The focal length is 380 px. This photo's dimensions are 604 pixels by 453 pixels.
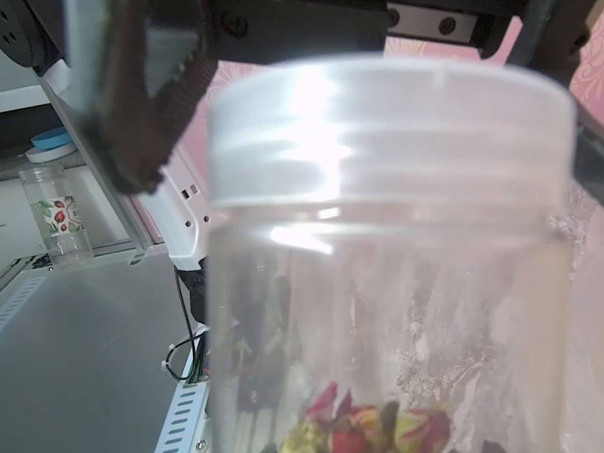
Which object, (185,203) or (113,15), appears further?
(185,203)

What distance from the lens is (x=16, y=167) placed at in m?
0.860

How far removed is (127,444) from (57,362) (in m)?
0.217

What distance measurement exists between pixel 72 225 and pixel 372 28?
835mm

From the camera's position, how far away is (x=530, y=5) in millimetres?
106

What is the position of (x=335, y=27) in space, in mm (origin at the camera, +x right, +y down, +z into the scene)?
(11, -55, 117)

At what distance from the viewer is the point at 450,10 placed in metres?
0.118

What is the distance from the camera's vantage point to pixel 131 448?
0.446 metres

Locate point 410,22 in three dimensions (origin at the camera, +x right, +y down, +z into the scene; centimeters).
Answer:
(3.6, -6.1, 12.1)

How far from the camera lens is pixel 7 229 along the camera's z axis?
3.045 ft

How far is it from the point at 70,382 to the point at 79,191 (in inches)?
15.22

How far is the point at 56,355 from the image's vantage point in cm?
61.7

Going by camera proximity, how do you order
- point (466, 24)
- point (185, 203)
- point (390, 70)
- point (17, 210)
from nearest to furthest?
point (390, 70) < point (466, 24) < point (185, 203) < point (17, 210)

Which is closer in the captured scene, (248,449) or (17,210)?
(248,449)

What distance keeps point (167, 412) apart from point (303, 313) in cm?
48.7

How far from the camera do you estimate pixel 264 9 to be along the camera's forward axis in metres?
0.115

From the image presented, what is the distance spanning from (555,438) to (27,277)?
3.139ft

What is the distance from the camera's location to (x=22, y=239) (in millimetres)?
936

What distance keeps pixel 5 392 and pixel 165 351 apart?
0.691 ft

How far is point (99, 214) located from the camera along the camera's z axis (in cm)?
84.4

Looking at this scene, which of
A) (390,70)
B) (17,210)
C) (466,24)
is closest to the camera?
(390,70)

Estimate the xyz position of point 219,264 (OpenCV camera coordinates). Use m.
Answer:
(-0.012, 0.006, 0.061)
